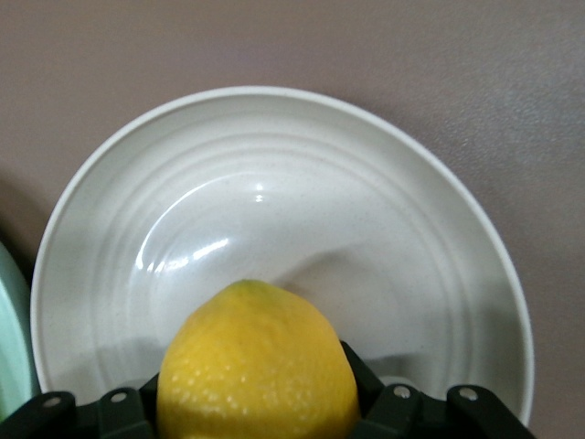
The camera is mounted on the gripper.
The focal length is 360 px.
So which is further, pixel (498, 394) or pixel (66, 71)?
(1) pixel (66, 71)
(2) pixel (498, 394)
1
